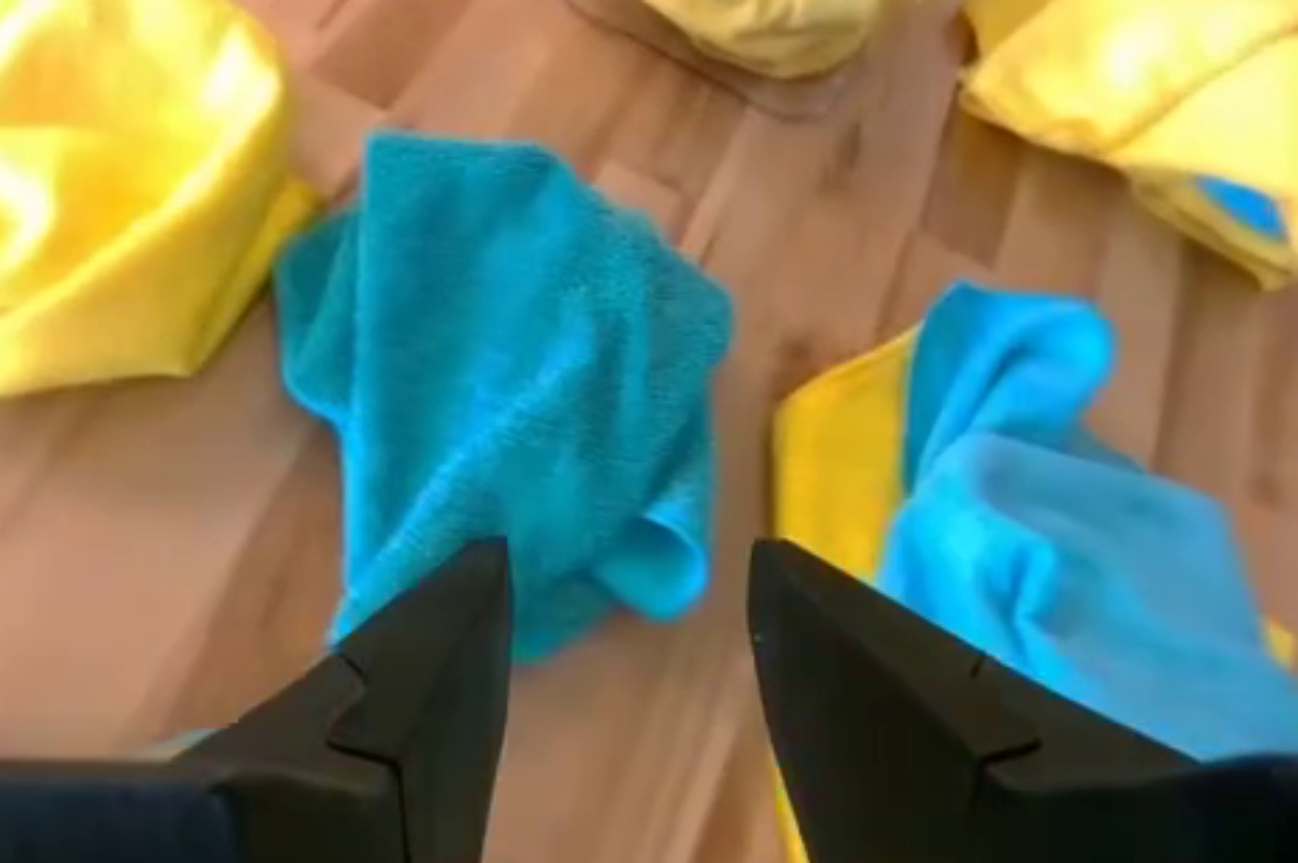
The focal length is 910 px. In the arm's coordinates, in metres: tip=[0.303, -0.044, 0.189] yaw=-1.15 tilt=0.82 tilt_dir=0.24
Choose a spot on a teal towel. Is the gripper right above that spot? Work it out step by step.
Teal towel: pixel (1061, 556)
Spot straight below the gripper: (471, 759)
Error right in the picture ≈ 0.182 m
Error up in the picture ≈ 0.060 m
Picture right, in the arm's axes = (cos(yaw), sin(yaw)) = (cos(-1.15), sin(-1.15)) = (0.408, -0.913)
Picture up, in the arm's axes = (-sin(yaw), cos(yaw)) = (0.913, 0.408)
Move = error right · picture right + error up · picture up = 0.182 · (0.408, -0.913) + 0.060 · (0.913, 0.408) = (0.129, -0.142) m
New position = tip + move = (0.303, -0.044) + (0.129, -0.142) = (0.432, -0.186) m
Length of the move = √(0.129² + (-0.142)²) = 0.192 m
Lined up (within 0.02 m)? 0.192 ≥ 0.02, so no
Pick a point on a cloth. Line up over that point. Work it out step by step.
Cloth: pixel (506, 332)
Spot straight below the gripper: (471, 759)
Error right in the picture ≈ 0.001 m
Error up in the picture ≈ 0.130 m
Picture right, in the arm's axes = (cos(yaw), sin(yaw)) = (cos(-1.15), sin(-1.15)) = (0.408, -0.913)
Picture up, in the arm's axes = (-sin(yaw), cos(yaw)) = (0.913, 0.408)
Move = error right · picture right + error up · picture up = 0.001 · (0.408, -0.913) + 0.130 · (0.913, 0.408) = (0.119, 0.052) m
New position = tip + move = (0.303, -0.044) + (0.119, 0.052) = (0.422, 0.008) m
Length of the move = √(0.119² + 0.052²) = 0.130 m
Already lined up (within 0.02 m)? 0.130 ≥ 0.02, so no
